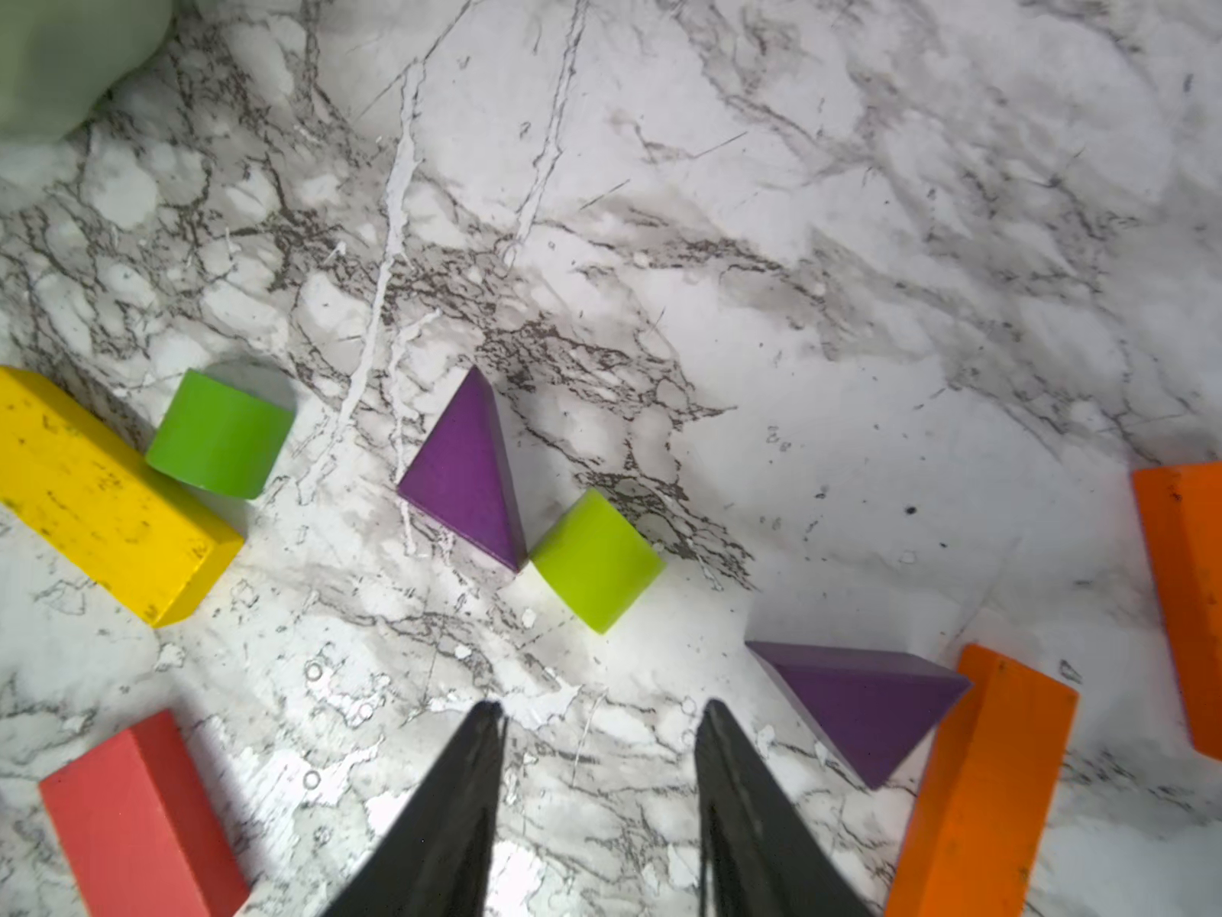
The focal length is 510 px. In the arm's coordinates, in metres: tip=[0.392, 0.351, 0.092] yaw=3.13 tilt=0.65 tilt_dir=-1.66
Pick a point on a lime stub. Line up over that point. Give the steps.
Lime stub: at (596, 559)
Going straight down, the gripper lands at: (594, 656)
Error right in the picture ≈ 0.000 m
Error up in the picture ≈ 0.029 m
Picture right, in the arm's axes = (cos(yaw), sin(yaw)) = (cos(3.13), sin(3.13)) = (-1.000, 0.012)
Picture up, in the arm's axes = (-sin(yaw), cos(yaw)) = (-0.012, -1.000)
Move = error right × picture right + error up × picture up = 0.000 × (-1.000, 0.012) + 0.029 × (-0.012, -1.000) = (0.000, -0.029) m
Target = tip + move = (0.392, 0.351) + (0.000, -0.029) = (0.392, 0.322) m
Distance to move = √(0.000² + (-0.029)²) = 0.029 m
Already lined up (within 0.02 m)? 0.029 ≥ 0.02, so no
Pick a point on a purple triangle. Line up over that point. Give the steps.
Purple triangle: at (863, 707)
Going straight down, the gripper lands at: (594, 656)
Error right in the picture ≈ 0.075 m
Error up in the picture ≈ -0.008 m
Picture right, in the arm's axes = (cos(yaw), sin(yaw)) = (cos(3.13), sin(3.13)) = (-1.000, 0.012)
Picture up, in the arm's axes = (-sin(yaw), cos(yaw)) = (-0.012, -1.000)
Move = error right × picture right + error up × picture up = 0.075 × (-1.000, 0.012) + (-0.008) × (-0.012, -1.000) = (-0.075, 0.009) m
Target = tip + move = (0.392, 0.351) + (-0.075, 0.009) = (0.317, 0.360) m
Distance to move = √((-0.075)² + 0.009²) = 0.076 m
Already lined up (within 0.02 m)? 0.076 ≥ 0.02, so no
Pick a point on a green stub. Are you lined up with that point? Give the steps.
Green stub: at (219, 445)
Going straight down, the gripper lands at: (594, 656)
Error right in the picture ≈ -0.117 m
Error up in the picture ≈ 0.061 m
Picture right, in the arm's axes = (cos(yaw), sin(yaw)) = (cos(3.13), sin(3.13)) = (-1.000, 0.012)
Picture up, in the arm's axes = (-sin(yaw), cos(yaw)) = (-0.012, -1.000)
Move = error right × picture right + error up × picture up = -0.117 × (-1.000, 0.012) + 0.061 × (-0.012, -1.000) = (0.116, -0.062) m
Target = tip + move = (0.392, 0.351) + (0.116, -0.062) = (0.508, 0.289) m
Distance to move = √(0.116² + (-0.062)²) = 0.132 m
Lined up (within 0.02 m)? 0.132 ≥ 0.02, so no
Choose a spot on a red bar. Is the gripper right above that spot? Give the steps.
Red bar: at (141, 817)
Going straight down, the gripper lands at: (594, 656)
Error right in the picture ≈ -0.129 m
Error up in the picture ≈ -0.038 m
Picture right, in the arm's axes = (cos(yaw), sin(yaw)) = (cos(3.13), sin(3.13)) = (-1.000, 0.012)
Picture up, in the arm's axes = (-sin(yaw), cos(yaw)) = (-0.012, -1.000)
Move = error right × picture right + error up × picture up = -0.129 × (-1.000, 0.012) + (-0.038) × (-0.012, -1.000) = (0.129, 0.036) m
Target = tip + move = (0.392, 0.351) + (0.129, 0.036) = (0.521, 0.387) m
Distance to move = √(0.129² + 0.036²) = 0.134 m
Lined up (within 0.02 m)? 0.134 ≥ 0.02, so no
